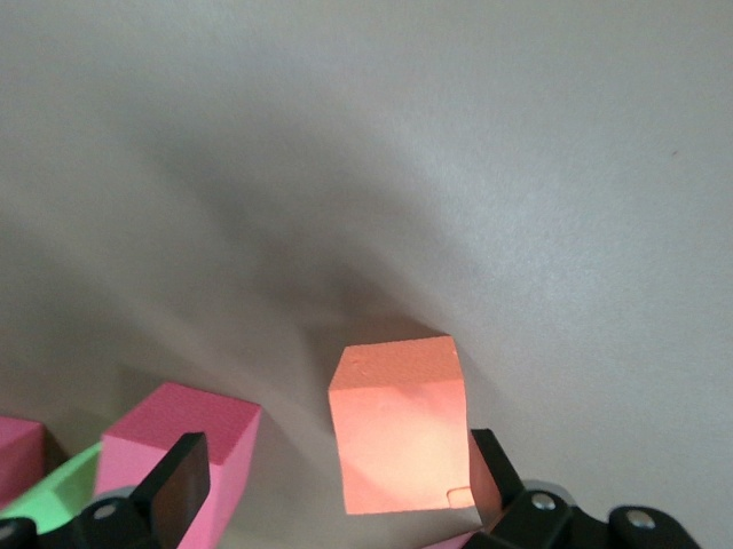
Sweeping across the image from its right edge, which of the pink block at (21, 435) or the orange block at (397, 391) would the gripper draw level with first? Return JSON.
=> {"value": "the orange block"}
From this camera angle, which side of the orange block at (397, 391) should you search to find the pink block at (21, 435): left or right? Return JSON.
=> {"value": "left"}
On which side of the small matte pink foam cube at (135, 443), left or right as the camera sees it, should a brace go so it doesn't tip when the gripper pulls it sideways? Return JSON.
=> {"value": "right"}
